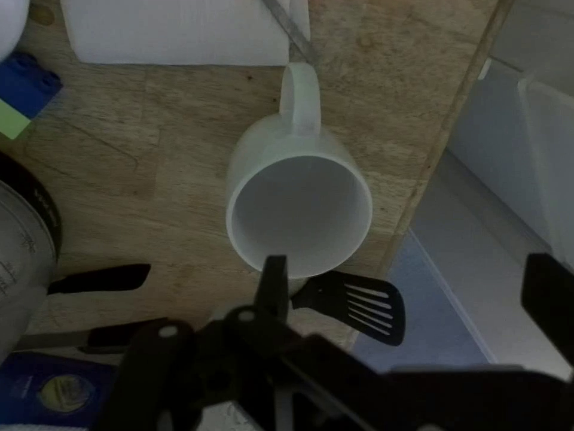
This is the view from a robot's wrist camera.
distance from the cup seen at (301, 209) to the black spatula seen at (357, 299)	14 centimeters.
the black spatula seen at (357, 299) distance from viewpoint	42 centimeters.
farthest of the cup seen at (301, 209) and the spot at (535, 262)	The cup seen at (301, 209).
viewer distance to the spot at (191, 121)	34 centimeters.
